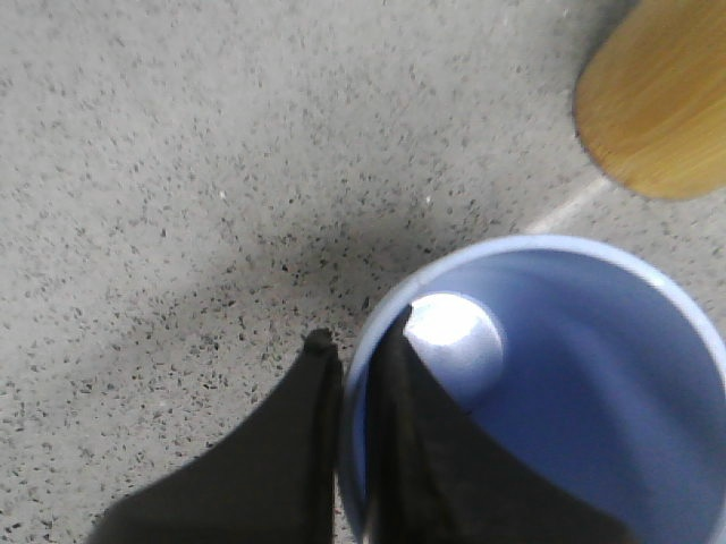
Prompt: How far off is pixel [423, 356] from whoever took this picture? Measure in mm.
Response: 182 mm.

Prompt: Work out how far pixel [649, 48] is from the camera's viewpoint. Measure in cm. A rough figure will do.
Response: 19 cm.

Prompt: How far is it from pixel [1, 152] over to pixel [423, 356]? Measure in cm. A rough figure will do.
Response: 20 cm.

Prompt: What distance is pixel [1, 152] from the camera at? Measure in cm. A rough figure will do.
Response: 24 cm.

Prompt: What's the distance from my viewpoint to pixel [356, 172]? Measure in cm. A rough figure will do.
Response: 24 cm.

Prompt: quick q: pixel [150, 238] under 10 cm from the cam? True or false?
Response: False.

